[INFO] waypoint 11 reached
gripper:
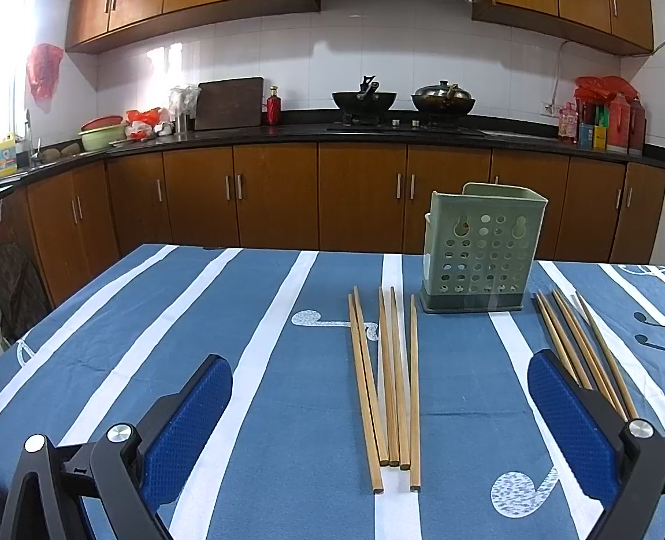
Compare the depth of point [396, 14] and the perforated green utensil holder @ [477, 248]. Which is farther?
point [396, 14]
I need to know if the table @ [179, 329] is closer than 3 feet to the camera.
yes
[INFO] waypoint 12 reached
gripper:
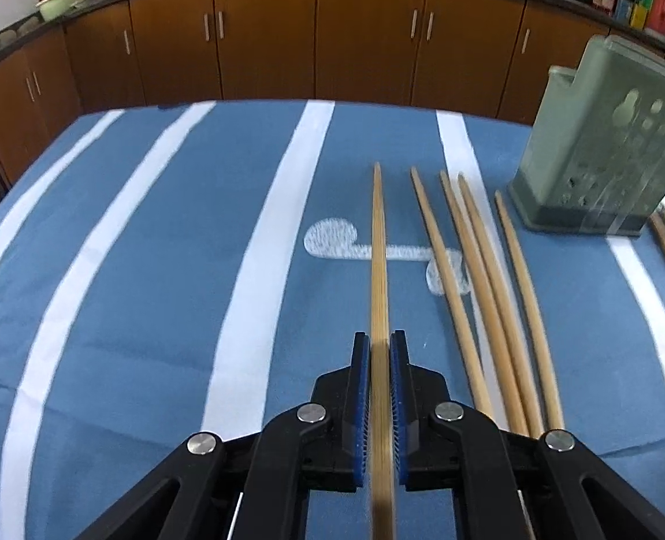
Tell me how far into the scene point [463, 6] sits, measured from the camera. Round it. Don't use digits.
three feet
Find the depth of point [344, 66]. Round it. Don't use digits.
four feet
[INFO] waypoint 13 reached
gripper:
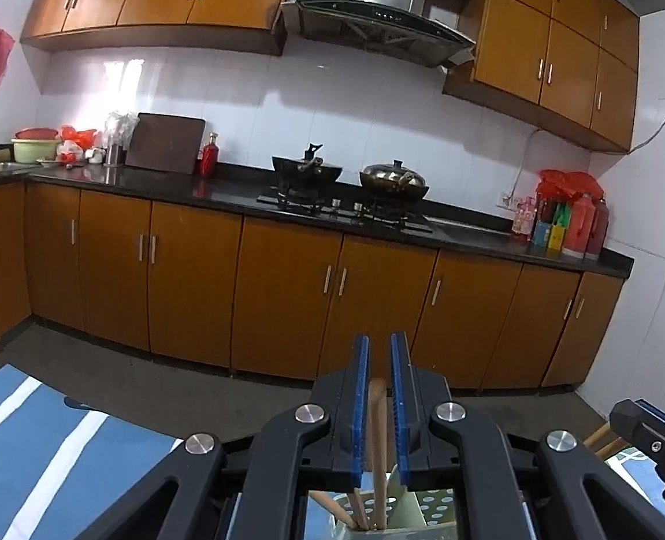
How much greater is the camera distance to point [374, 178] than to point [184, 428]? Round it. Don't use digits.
one foot
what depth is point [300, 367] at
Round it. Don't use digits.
five feet
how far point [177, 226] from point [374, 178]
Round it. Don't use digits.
three feet
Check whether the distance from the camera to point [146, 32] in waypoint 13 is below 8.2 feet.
yes
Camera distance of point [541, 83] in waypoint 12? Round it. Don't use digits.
four feet
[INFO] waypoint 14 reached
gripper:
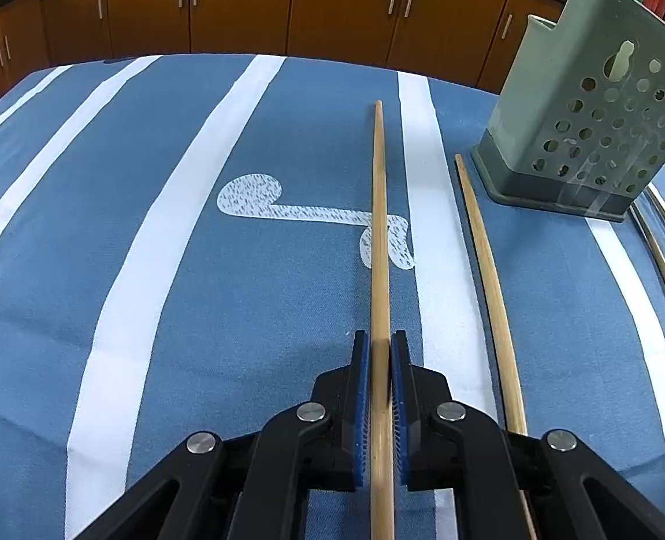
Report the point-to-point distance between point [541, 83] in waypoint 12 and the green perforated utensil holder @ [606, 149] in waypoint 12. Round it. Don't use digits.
four feet
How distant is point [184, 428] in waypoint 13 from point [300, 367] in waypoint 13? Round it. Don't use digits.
two feet
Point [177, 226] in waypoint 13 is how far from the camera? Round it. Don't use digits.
four feet
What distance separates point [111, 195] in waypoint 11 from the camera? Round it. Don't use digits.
five feet
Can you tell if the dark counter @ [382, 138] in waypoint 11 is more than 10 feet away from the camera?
no
